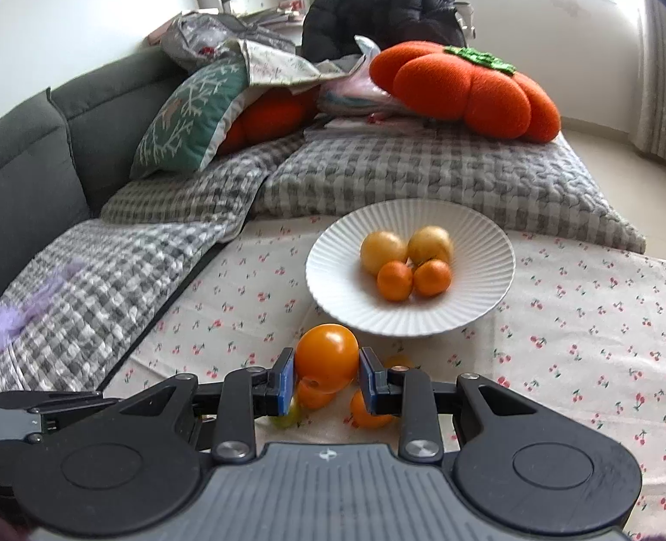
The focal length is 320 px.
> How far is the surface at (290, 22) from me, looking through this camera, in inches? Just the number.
42.6
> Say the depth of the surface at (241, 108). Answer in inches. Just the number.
22.5
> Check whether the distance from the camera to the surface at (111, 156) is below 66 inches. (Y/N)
Y
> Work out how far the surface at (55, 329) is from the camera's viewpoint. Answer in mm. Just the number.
298
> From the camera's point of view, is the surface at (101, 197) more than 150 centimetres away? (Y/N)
N
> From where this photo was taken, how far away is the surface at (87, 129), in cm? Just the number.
63.1
